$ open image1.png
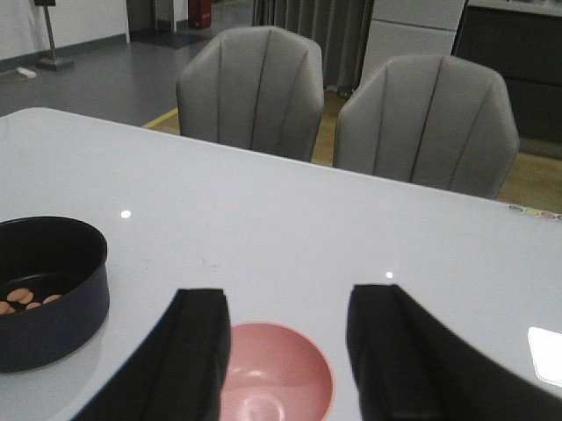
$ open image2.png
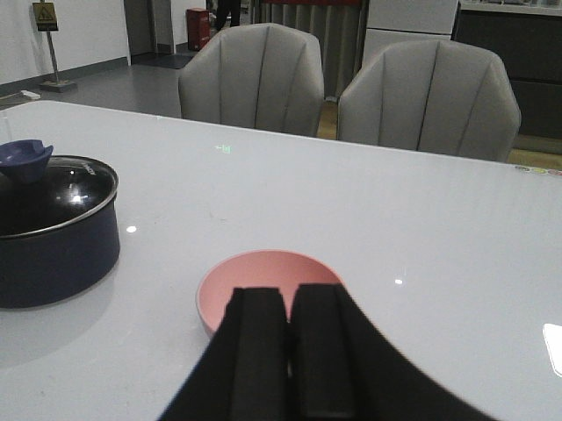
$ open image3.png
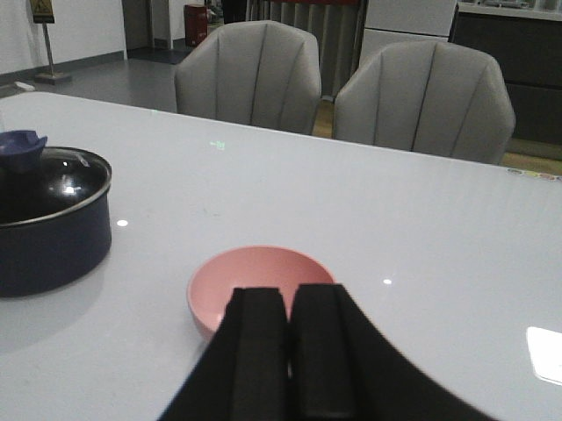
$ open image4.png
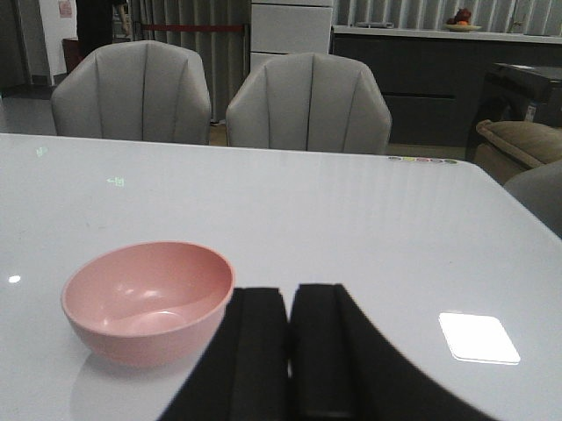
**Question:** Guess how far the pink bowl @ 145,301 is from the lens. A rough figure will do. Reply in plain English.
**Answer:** 0.39 metres from the camera.

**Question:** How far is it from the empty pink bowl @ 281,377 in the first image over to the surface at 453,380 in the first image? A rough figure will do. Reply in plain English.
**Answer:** It comes to 0.38 metres.

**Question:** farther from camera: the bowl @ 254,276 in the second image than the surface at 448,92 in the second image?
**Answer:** No

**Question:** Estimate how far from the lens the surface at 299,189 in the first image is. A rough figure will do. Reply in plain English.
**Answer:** About 0.82 metres.

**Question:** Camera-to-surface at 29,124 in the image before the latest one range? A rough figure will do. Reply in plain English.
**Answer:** Maybe 0.88 metres.

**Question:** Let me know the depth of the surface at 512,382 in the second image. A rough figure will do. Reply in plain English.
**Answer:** I'd estimate 0.38 metres.

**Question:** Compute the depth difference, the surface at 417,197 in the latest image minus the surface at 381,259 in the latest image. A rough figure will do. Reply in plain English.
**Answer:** Estimated 0.18 metres.

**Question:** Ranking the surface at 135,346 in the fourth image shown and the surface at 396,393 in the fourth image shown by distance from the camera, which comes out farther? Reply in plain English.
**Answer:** I'd go with the surface at 135,346 in the fourth image shown.

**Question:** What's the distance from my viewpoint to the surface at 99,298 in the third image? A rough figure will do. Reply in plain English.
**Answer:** Close to 0.44 metres.

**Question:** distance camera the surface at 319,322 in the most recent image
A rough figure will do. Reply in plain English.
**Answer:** 0.09 metres from the camera.

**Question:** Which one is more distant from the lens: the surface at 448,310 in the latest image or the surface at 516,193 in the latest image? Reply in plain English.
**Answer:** My answer is the surface at 516,193 in the latest image.

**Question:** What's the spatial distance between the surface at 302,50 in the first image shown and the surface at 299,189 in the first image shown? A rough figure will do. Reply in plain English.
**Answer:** About 0.66 metres.

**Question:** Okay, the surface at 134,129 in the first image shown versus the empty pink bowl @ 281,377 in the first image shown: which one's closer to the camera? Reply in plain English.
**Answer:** That would be the empty pink bowl @ 281,377 in the first image shown.

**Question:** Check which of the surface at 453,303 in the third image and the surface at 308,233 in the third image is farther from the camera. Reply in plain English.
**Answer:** The surface at 308,233 in the third image is further away.

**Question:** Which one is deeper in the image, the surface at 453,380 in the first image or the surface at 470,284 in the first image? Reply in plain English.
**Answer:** Probably the surface at 470,284 in the first image.

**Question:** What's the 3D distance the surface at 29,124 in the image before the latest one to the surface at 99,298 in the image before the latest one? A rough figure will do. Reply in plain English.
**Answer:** Just about 0.60 metres.

